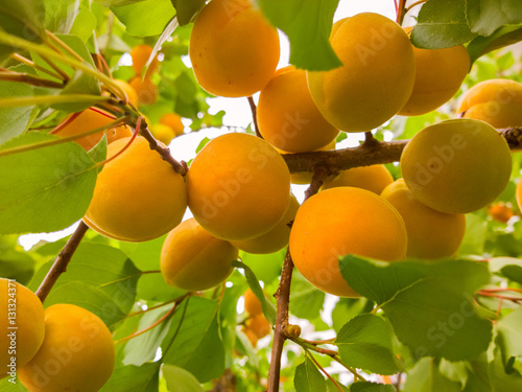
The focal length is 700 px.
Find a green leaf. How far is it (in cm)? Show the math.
Location: (426, 303)
Edges: (340, 260), (491, 336)
Size in pixels = √((491 − 340)² + (336 − 260)²) = 169 px
Actual size ≈ 6.1 cm
Depth = focal length × actual size ÷ size in pixels = 700 × 6.1 ÷ 169 = 25.3 cm
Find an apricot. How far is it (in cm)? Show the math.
Location: (365, 73)
Edges: (341, 130), (387, 19)
Size in pixels = √((387 − 341)² + (130 − 19)²) = 120 px
Actual size ≈ 4.8 cm
Depth = focal length × actual size ÷ size in pixels = 700 × 4.8 ÷ 120 = 28.0 cm
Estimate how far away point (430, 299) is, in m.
0.25
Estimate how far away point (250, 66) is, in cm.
30.8
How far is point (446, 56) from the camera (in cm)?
31.4
